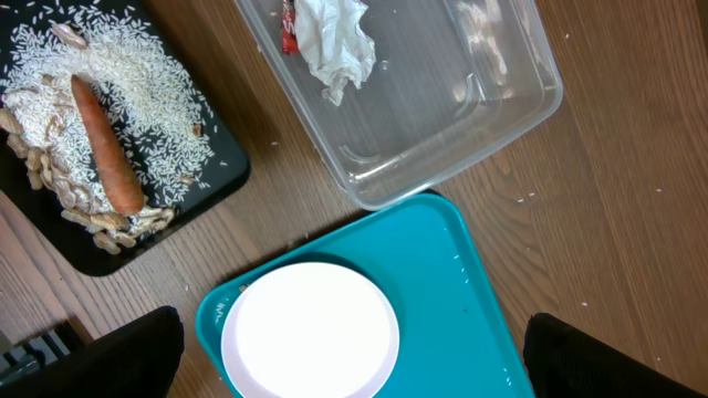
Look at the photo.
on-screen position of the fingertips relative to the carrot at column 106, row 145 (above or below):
below
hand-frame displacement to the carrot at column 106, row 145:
left by 0.22 m, down by 0.02 m, forward by 0.23 m
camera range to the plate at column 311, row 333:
0.38 m
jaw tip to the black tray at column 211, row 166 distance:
0.29 m
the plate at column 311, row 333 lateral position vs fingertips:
left by 0.05 m
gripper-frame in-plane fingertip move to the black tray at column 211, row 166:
left by 0.14 m, down by 0.05 m
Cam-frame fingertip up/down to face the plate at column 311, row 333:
down
